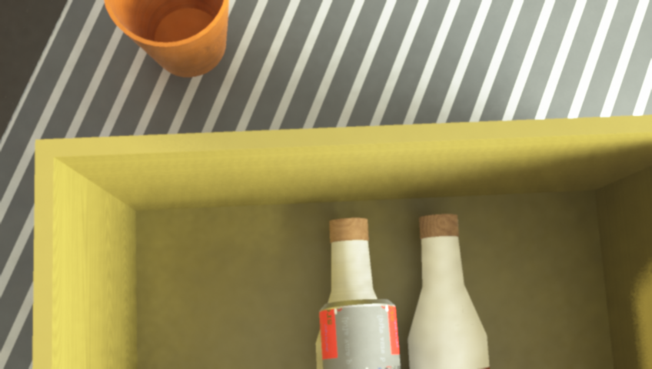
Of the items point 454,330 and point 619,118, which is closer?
point 619,118

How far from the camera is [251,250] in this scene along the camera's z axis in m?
0.640

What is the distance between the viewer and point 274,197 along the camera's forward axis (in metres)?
0.608

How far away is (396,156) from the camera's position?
474mm

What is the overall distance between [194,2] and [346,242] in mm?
242

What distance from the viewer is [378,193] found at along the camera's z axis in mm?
615

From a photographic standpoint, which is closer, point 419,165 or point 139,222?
point 419,165

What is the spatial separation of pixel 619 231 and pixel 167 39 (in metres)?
0.399

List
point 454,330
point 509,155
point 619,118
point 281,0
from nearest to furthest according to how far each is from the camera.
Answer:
point 619,118 < point 509,155 < point 454,330 < point 281,0

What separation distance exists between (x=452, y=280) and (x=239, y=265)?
0.171 metres

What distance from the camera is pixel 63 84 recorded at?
66.1 cm

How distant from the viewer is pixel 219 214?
64.4 cm

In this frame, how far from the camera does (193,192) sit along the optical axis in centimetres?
56.8

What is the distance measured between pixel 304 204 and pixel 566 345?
24.0cm

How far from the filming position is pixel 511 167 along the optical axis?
0.530 meters

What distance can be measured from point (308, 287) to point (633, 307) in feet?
0.816

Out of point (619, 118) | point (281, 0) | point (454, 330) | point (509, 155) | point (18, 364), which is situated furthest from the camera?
point (281, 0)

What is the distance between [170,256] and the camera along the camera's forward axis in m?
0.637

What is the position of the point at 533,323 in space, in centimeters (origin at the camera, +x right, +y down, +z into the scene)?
(16.8, 11.2, 63.8)

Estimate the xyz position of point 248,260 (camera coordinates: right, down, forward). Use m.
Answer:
(-0.063, 0.062, 0.639)

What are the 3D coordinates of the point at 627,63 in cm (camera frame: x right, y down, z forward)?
(26.0, -10.5, 68.1)

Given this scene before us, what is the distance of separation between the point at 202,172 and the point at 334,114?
0.646ft
